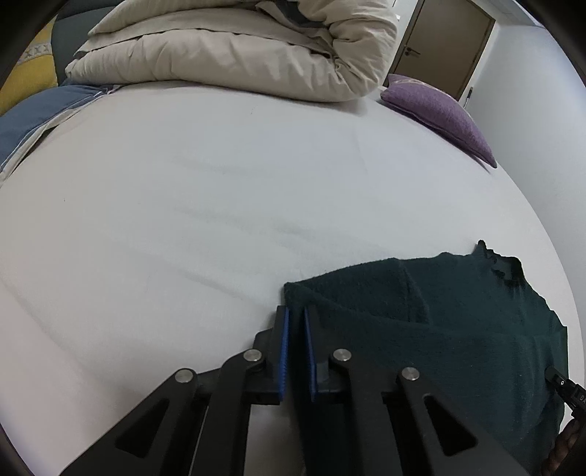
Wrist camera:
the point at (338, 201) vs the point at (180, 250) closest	point at (180, 250)
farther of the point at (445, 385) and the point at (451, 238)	point at (451, 238)
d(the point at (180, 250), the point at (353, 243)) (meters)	0.121
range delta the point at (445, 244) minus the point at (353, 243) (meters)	0.030
